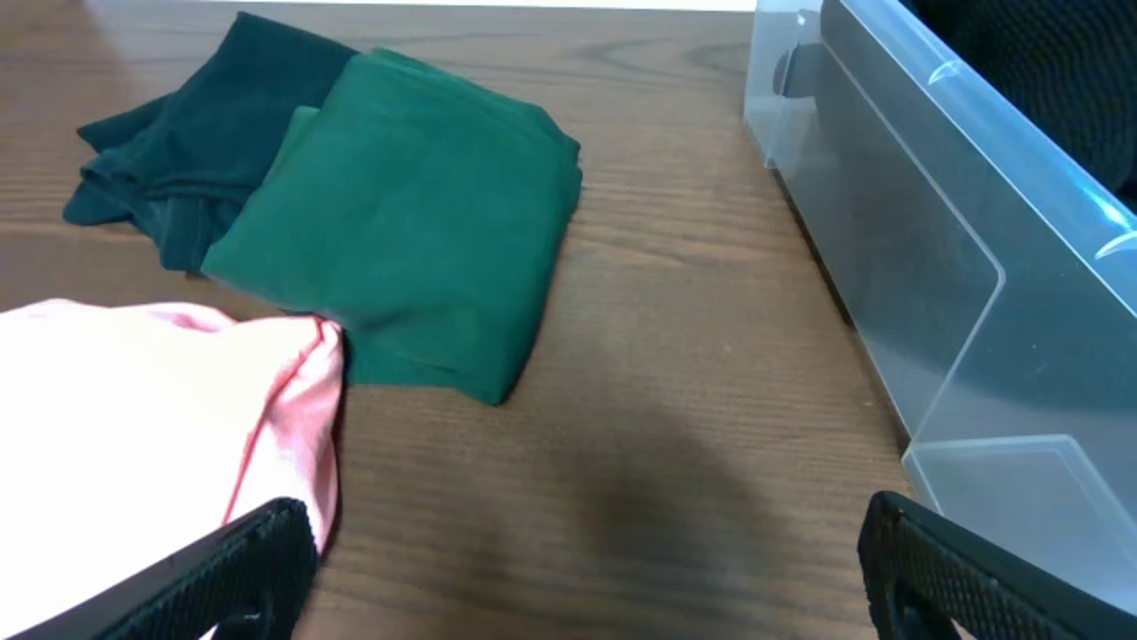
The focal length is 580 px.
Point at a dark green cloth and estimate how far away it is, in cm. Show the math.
Location: (397, 233)
Edge pixels: (268, 177), (549, 283)
Apparent size = √((549 - 268)² + (283 - 177)²) = 300 px
Physical size ≈ 12.6 cm
Distance from the camera = focal length · physical size / apparent size = 580 · 12.6 / 300 = 24.4 cm
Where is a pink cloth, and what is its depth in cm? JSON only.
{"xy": [167, 400], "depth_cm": 20.1}
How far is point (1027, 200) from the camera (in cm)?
14.3
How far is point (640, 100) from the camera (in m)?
0.427
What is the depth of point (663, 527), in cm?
21.9
